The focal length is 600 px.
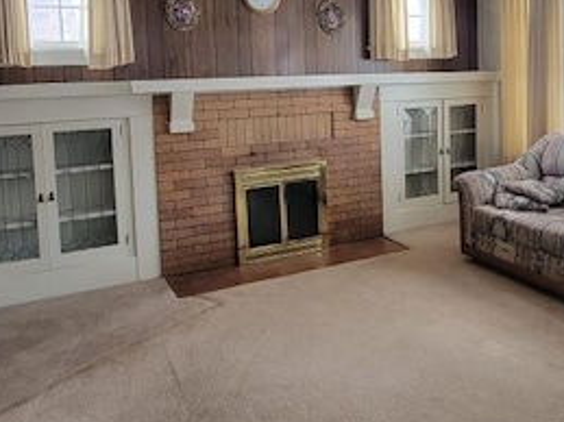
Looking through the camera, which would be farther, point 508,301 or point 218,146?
point 218,146

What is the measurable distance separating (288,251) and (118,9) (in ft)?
6.78

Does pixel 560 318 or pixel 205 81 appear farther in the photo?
pixel 205 81

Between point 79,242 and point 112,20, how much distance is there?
1447 mm

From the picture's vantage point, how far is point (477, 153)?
206 inches

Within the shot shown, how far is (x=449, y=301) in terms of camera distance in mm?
3467

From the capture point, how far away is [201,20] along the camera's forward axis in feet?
13.8

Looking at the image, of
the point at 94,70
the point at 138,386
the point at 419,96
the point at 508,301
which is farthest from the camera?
the point at 419,96

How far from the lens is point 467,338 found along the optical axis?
300cm

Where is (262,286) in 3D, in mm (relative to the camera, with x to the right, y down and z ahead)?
(-101, 441, 3932)

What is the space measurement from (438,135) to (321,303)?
220cm

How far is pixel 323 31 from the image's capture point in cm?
461

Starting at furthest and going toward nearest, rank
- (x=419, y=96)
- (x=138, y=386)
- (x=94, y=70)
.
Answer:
(x=419, y=96) > (x=94, y=70) > (x=138, y=386)

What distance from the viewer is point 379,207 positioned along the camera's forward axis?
193 inches

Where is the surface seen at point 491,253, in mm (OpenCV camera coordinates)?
(1364, 254, 3828)

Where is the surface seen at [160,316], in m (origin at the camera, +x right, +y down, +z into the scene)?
(-0.66, 0.55, 3.57)

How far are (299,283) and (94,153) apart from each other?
157cm

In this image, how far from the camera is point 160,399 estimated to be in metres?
2.69

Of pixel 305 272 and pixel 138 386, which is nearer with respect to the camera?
pixel 138 386

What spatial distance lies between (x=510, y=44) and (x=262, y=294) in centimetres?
292

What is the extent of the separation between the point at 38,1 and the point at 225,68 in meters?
1.30

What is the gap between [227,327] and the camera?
3.34 meters

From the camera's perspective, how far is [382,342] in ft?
9.95
